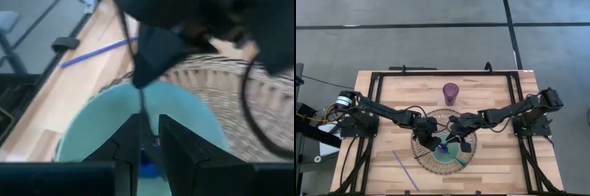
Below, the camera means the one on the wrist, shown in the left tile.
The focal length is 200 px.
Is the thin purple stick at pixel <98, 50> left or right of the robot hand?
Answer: Left.
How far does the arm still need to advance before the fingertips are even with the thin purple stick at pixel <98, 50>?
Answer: 28.7 cm.
